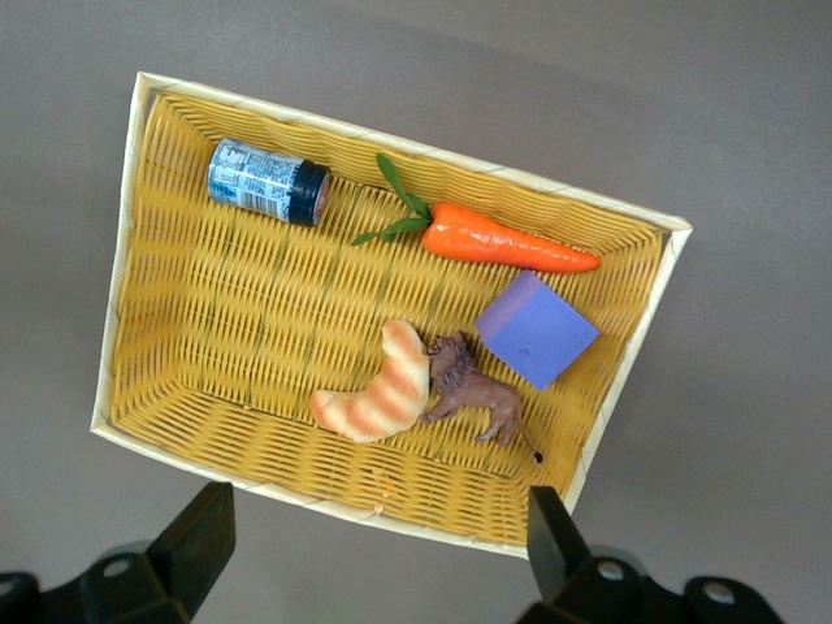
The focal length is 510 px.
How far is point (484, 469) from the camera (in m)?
0.453
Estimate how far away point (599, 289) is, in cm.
40.5
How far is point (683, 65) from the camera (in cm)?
37.9
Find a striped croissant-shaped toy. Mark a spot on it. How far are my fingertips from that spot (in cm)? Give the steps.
Where the fingertips would meet: at (386, 497), depth ≈ 16.4 cm
Striped croissant-shaped toy: at (388, 408), depth ≈ 40.9 cm
Ahead = object depth - fingertip depth = 40.9 - 16.4 = 24.5 cm
Right of the fingertips ≈ -1.4 cm
Down from the fingertips ≈ 1.7 cm
Distance = √(ahead² + right² + down²) = √(24.5² + (-1.4)² + 1.7²) = 24.6 cm
